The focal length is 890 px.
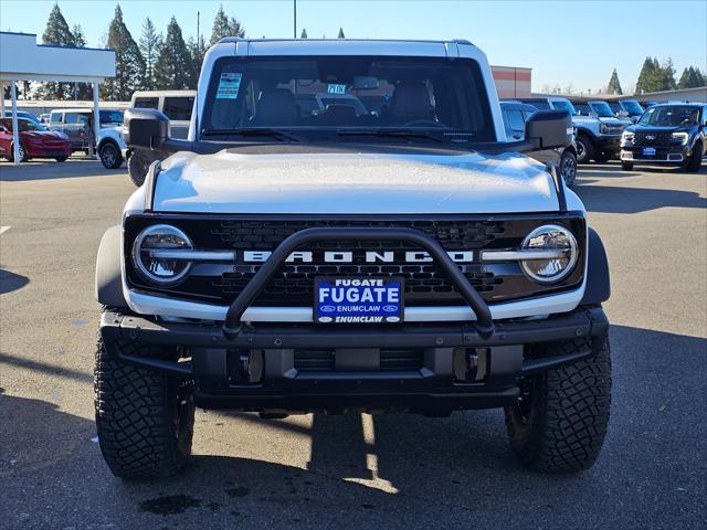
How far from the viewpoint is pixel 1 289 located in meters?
8.10

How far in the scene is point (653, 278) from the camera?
8.91 metres

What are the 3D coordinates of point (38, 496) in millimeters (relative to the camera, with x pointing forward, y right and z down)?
(3727, -1314, 965)

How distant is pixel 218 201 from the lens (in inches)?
134

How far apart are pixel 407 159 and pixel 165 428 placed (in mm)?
1610

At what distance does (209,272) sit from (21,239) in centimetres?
882

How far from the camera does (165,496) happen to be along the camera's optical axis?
377 centimetres

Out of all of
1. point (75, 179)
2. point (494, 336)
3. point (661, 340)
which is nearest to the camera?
point (494, 336)

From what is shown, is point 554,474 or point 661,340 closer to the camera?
point 554,474

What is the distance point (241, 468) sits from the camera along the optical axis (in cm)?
406

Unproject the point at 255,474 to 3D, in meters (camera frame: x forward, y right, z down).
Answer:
(4.00, -0.44, 0.94)

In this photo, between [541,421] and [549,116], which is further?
[549,116]

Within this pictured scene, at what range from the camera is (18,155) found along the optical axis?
3109cm

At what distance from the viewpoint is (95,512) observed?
3.58 meters

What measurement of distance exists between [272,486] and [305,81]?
229 cm

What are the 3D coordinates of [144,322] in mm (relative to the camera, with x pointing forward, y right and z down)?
(3402, -797, 221)

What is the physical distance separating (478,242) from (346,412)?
34.5 inches

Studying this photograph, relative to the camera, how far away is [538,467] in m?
3.96

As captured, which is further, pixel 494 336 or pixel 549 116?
pixel 549 116

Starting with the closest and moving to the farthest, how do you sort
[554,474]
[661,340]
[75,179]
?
[554,474]
[661,340]
[75,179]

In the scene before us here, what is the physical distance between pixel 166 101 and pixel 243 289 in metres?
24.2

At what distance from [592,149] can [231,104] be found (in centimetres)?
2192

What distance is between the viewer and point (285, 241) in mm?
3197
